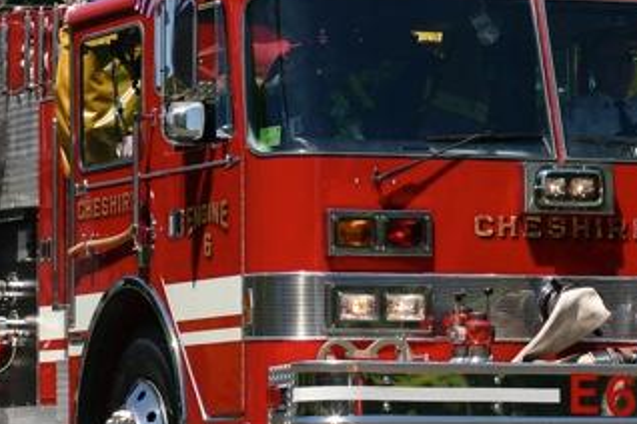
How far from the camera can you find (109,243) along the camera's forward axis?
15.3m

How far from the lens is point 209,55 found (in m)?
14.3

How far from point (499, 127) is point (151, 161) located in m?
1.75

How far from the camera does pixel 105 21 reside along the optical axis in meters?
15.5

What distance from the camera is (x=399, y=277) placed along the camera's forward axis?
13902 millimetres

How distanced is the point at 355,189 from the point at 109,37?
6.98 ft

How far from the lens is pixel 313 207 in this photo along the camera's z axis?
13822 mm

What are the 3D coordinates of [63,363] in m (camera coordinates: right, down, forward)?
(-1.30, 0.77, 15.84)

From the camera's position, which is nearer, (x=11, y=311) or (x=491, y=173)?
(x=491, y=173)

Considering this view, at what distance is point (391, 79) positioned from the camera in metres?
14.2

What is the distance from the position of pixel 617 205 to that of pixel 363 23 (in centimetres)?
143

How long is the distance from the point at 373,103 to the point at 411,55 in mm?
332

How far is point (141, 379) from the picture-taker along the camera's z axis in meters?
14.9

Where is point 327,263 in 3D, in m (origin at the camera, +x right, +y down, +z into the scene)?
(0.04, 0.23, 13.81)

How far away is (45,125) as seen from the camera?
16223 mm

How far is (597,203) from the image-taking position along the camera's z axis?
14.2 m

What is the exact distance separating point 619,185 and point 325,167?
1.44 meters

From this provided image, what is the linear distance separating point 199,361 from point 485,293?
1.36 m

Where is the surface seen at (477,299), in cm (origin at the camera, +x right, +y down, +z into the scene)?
(71, 39, 1401)

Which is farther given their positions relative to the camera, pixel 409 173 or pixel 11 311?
pixel 11 311
